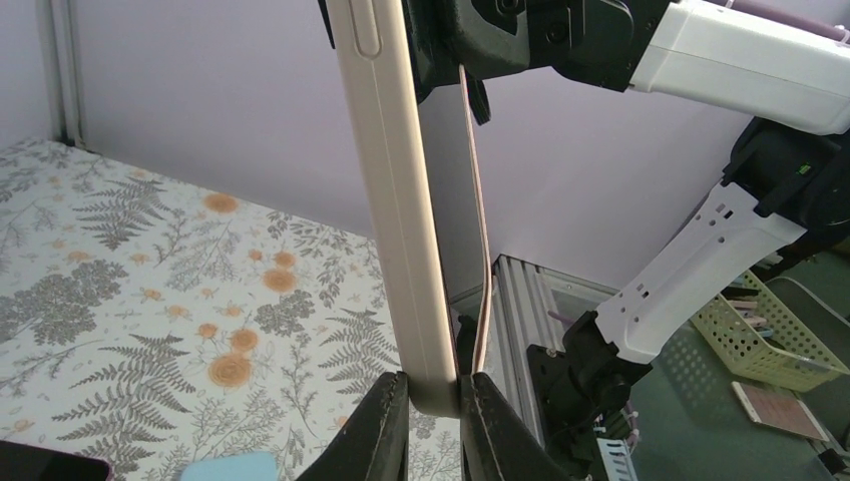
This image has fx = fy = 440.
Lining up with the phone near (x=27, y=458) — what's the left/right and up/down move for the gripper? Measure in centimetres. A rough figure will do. 31 to the left; 22 down
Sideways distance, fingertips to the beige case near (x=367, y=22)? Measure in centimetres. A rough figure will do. 1 to the left
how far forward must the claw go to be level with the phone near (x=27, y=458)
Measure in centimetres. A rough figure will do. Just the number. 15
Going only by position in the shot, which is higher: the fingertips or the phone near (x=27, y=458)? the fingertips
